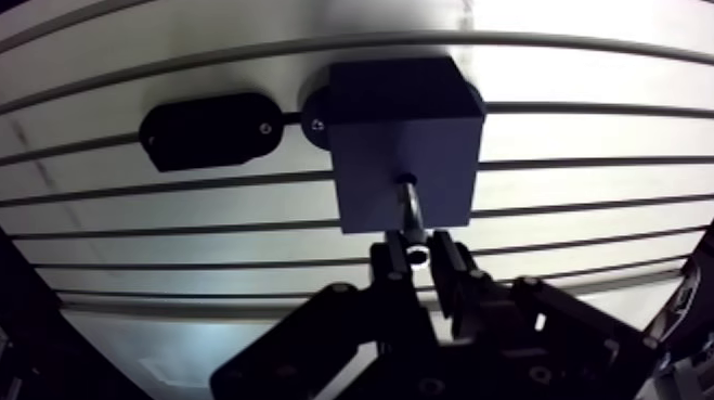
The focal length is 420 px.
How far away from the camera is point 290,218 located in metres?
0.330

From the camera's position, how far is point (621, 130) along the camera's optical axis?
27.1cm

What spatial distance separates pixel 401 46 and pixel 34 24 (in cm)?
24.8

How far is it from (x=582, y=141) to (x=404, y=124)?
0.173 metres

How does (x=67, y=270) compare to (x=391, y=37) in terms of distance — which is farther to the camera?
(x=67, y=270)

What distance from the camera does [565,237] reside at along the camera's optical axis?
13.90 inches

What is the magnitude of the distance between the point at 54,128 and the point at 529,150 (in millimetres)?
364

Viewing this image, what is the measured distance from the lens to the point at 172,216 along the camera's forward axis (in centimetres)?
32.6

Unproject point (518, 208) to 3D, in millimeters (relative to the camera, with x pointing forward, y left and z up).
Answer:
(330, -135, -7)

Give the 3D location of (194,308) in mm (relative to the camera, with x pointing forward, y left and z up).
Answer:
(423, 179, -119)

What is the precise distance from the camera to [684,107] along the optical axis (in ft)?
0.828

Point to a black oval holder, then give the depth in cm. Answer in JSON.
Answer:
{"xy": [208, 129], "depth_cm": 25.3}

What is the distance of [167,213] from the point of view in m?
0.324

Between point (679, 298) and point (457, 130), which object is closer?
point (457, 130)

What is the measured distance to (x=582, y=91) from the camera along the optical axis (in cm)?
25.0

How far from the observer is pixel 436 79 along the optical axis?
21.6 cm

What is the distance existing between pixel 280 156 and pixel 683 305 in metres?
0.543

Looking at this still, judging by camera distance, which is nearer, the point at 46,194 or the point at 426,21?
the point at 426,21

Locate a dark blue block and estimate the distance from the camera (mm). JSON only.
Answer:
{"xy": [401, 139], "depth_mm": 195}
